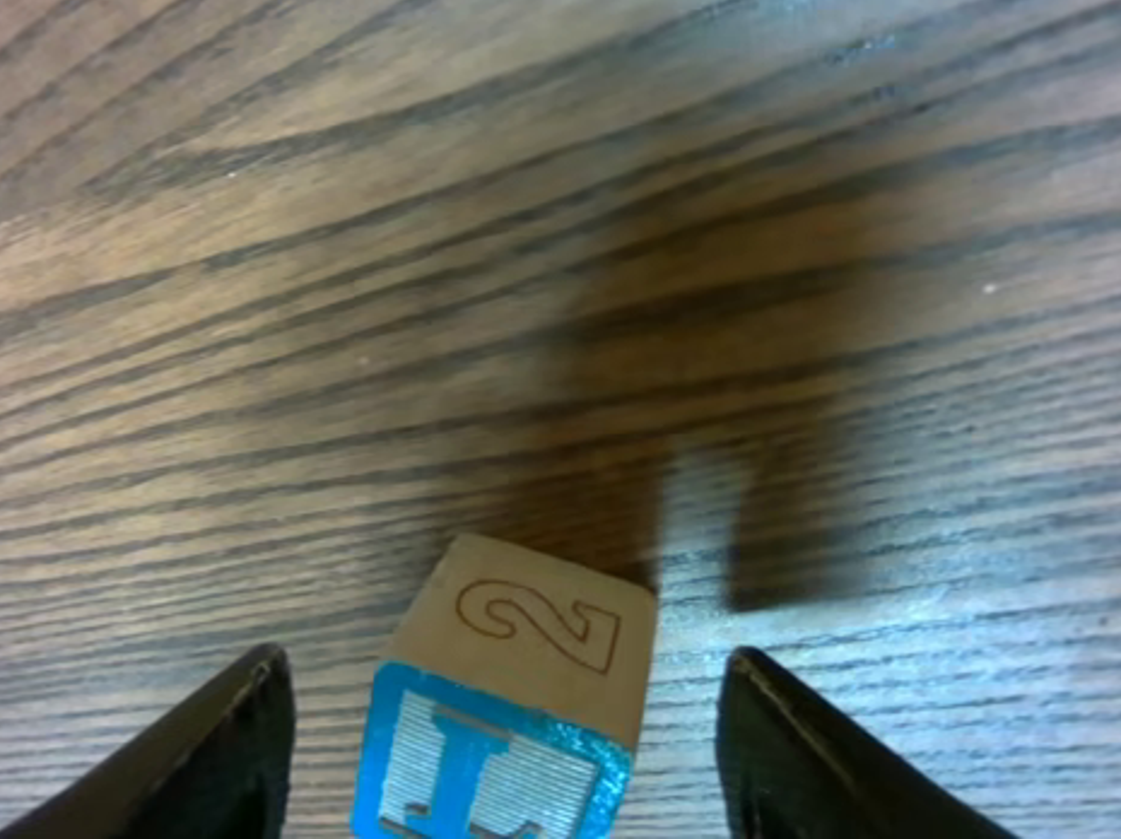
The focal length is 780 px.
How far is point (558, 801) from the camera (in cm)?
8.5
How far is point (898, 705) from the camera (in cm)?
10.5
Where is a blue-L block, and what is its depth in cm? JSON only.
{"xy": [478, 770], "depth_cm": 8.7}
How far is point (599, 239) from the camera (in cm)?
9.6
